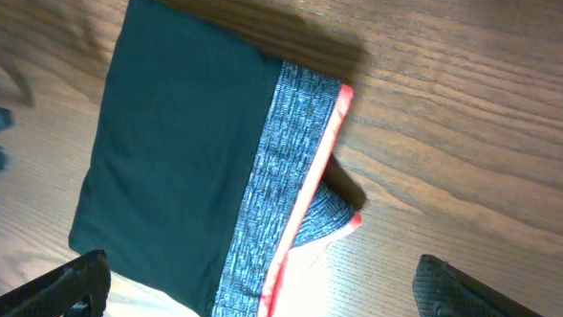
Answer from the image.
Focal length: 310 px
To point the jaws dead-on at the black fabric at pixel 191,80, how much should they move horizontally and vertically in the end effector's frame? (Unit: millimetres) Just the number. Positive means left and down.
[47, -36]
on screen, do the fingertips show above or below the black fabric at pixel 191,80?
below
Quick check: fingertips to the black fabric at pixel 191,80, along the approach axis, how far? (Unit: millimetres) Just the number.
136
